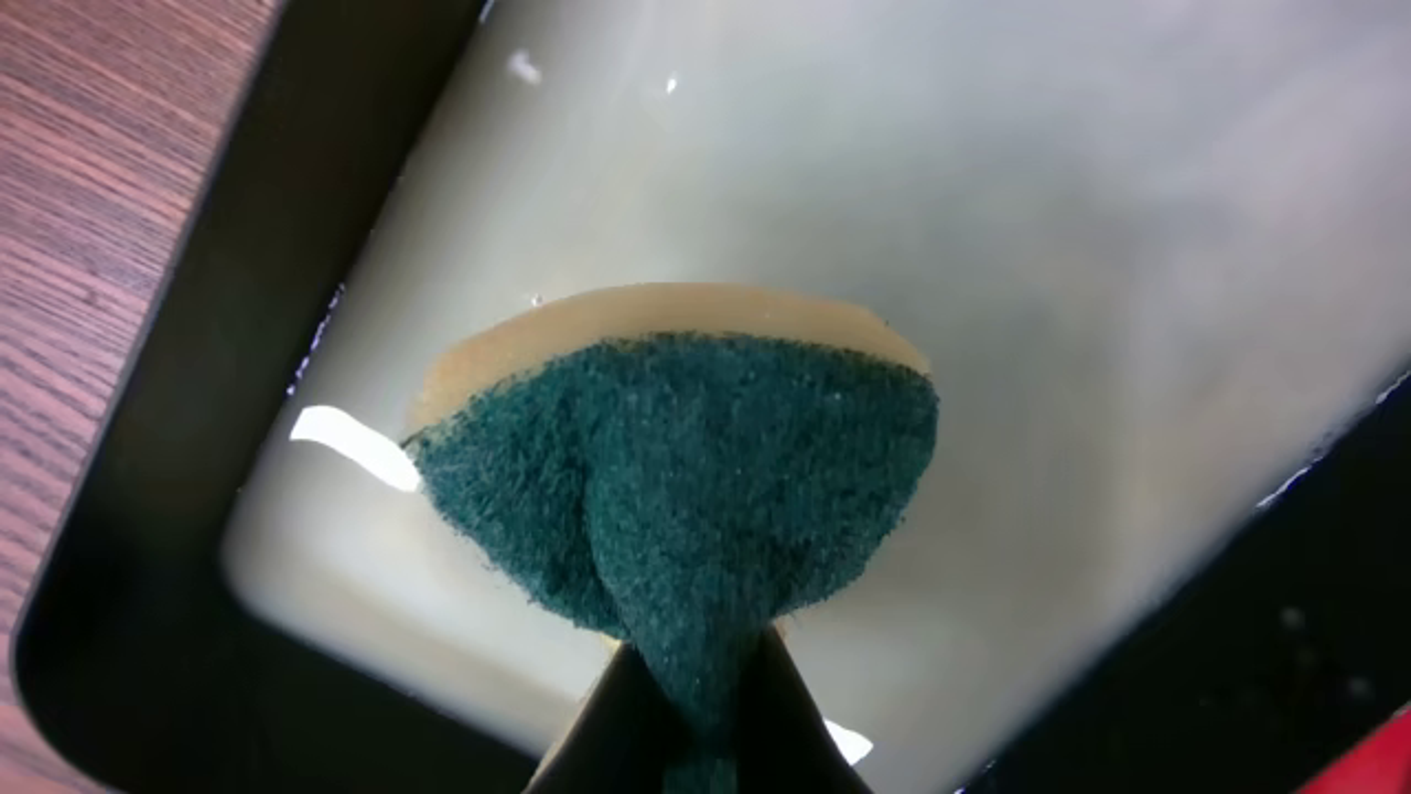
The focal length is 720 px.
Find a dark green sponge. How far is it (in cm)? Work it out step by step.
Pixel: (677, 475)
Edges: (568, 617), (876, 360)
Size in pixels = √((876 − 568)² + (617 − 360)²) = 401 px
Actual size ≈ 4.7 cm
Distance from the camera = focal length × actual size ÷ size in pixels = 720 × 4.7 ÷ 401 = 8.4 cm
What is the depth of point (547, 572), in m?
0.08
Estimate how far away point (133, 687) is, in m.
0.13
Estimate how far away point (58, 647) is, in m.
0.12
